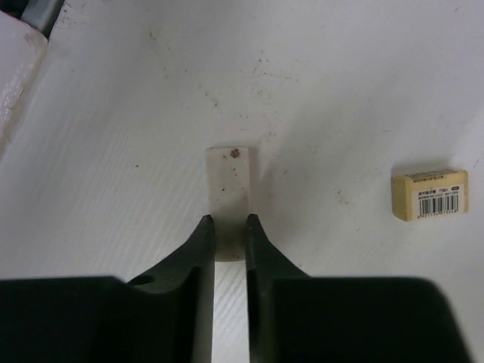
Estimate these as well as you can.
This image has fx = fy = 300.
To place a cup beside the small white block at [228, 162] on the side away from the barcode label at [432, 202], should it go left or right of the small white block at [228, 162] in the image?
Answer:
left
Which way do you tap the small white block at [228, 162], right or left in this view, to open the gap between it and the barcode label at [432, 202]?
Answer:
left
